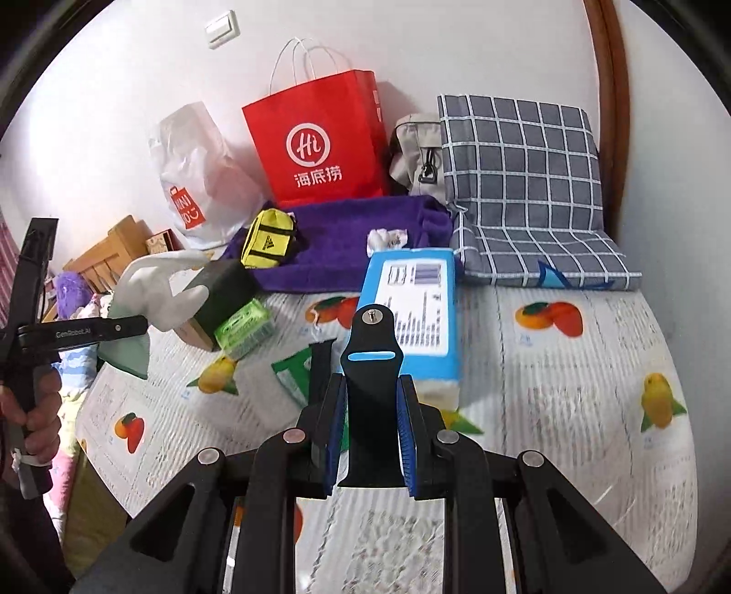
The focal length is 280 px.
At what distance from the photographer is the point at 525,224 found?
0.372 m

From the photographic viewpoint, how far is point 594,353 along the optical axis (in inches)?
8.72

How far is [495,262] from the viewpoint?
0.308m

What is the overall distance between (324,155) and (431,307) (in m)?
0.369

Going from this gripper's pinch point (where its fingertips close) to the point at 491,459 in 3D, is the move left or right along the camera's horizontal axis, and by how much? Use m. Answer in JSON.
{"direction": "right", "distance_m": 0.035}

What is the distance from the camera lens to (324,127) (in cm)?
40.2

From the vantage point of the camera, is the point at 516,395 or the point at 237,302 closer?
the point at 516,395

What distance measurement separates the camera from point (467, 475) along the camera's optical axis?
0.061 meters

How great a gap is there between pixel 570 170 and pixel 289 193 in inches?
20.26

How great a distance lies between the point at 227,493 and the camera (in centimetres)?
6.1

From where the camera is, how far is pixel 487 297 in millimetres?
305

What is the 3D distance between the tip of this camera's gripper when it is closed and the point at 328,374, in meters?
0.143

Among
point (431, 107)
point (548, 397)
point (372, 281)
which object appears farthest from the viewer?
point (431, 107)

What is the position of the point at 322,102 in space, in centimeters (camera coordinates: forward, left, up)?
(37.0, 8.1, 34.8)

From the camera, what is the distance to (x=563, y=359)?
228 mm

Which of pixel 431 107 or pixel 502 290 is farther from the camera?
pixel 431 107

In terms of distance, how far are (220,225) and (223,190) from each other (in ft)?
0.249

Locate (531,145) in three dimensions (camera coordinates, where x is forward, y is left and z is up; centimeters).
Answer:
(31.7, -23.9, 24.7)

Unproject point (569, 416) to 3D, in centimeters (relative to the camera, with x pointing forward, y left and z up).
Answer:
(18.8, -17.2, -9.1)

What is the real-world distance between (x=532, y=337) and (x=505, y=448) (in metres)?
0.121

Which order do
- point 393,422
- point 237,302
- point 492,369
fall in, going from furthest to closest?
point 237,302 → point 492,369 → point 393,422

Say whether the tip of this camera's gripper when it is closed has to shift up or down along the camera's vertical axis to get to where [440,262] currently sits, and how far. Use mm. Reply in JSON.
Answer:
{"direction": "up", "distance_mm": 85}

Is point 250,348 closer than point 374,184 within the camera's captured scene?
Yes

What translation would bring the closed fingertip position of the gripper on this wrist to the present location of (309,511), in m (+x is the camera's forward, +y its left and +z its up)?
(0.050, 0.050, -0.123)

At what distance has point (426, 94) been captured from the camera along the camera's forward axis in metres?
0.423

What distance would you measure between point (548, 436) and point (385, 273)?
0.214 metres

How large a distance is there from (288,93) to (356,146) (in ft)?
0.532
